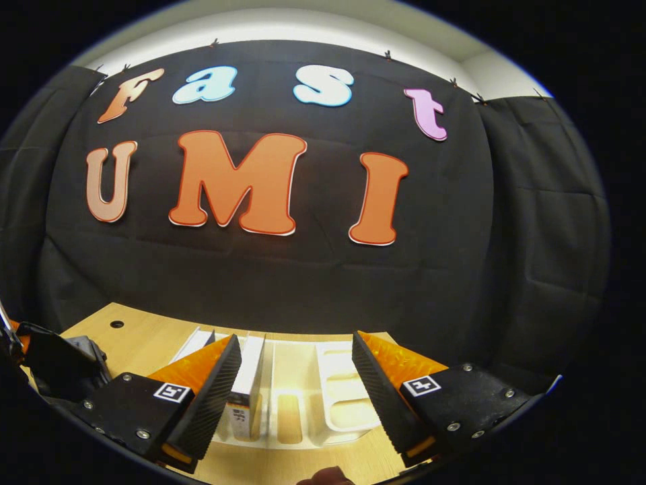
What is the distance between the camera and the point at (212, 221)?
Answer: 53.8 cm
Are the camera and the point at (230, 97) separated by more than 37 cm?
Answer: yes
Depth of the point at (135, 339) from the viewer?
Answer: 41.4 cm
Compute the depth of the point at (116, 206) in camera coordinates.
Answer: 45.2 cm
Report the depth value at the point at (364, 150).
Answer: 56.9 cm
From where the camera stands, is the point at (333, 337) or the point at (209, 183) closer?
Answer: the point at (209, 183)
Now find how far the point at (364, 150) is from the point at (333, 337).
Answer: 67.9 cm
I'm wondering how far the point at (135, 339) is from the point at (212, 221).
Answer: 51.0 cm
